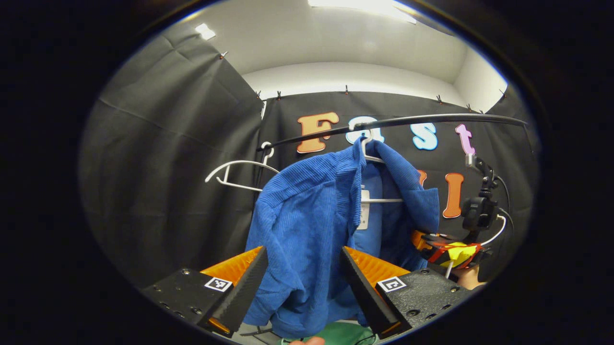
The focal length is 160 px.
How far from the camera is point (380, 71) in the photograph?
1354 millimetres

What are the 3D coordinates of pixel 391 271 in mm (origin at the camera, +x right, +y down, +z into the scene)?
(65, 83, 81)

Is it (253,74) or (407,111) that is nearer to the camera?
(407,111)

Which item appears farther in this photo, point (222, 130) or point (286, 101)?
point (286, 101)

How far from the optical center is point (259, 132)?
108.3cm

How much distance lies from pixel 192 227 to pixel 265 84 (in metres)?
2.12

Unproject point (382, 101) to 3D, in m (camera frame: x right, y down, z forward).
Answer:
(0.536, -0.588, 0.864)

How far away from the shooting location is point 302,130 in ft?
3.18

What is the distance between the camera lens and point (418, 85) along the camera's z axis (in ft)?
4.04

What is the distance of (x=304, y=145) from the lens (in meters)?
0.93

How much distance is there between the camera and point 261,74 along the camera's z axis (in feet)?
6.02

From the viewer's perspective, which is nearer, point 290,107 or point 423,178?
point 423,178

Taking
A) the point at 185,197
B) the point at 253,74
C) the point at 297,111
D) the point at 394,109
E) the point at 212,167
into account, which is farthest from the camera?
the point at 253,74

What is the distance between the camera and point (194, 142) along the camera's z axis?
552mm

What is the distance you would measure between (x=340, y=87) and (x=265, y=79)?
1.43 meters

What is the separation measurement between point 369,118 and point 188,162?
1039 mm

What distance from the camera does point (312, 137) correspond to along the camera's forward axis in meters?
0.40

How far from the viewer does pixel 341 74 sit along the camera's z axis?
4.860ft

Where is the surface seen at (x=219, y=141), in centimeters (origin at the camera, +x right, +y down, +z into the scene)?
(-46.4, -20.4, 71.0)

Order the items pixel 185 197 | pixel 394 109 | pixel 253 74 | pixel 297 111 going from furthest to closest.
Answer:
pixel 253 74
pixel 297 111
pixel 394 109
pixel 185 197

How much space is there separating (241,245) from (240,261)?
0.89 m

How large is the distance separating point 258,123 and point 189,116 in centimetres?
62.3

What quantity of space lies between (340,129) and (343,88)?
0.94m
